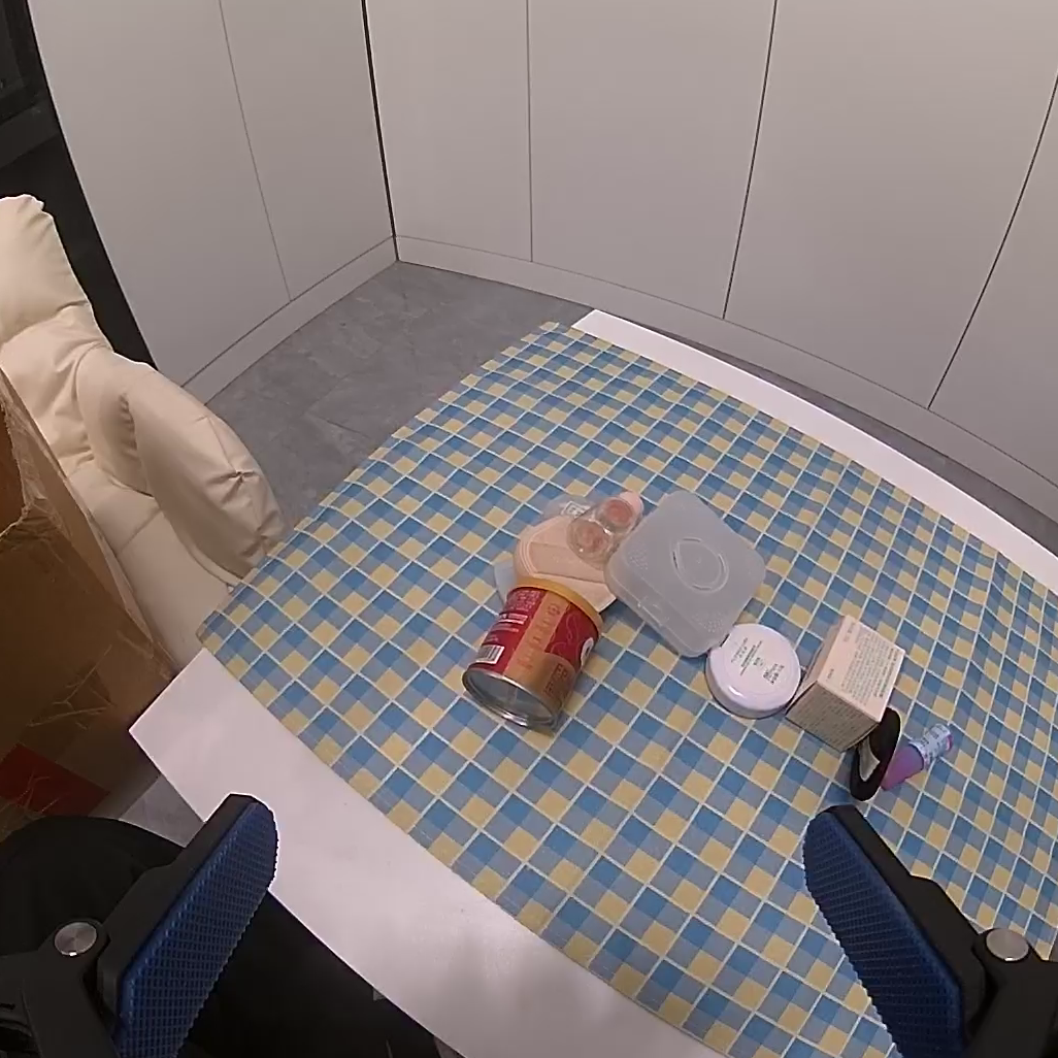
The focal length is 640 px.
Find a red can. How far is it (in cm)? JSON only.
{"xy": [535, 649], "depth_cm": 32.0}
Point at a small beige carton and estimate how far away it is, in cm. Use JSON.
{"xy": [845, 691], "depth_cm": 30.6}
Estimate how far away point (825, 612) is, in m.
0.392
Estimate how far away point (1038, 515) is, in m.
1.051
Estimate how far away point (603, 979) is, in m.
0.283
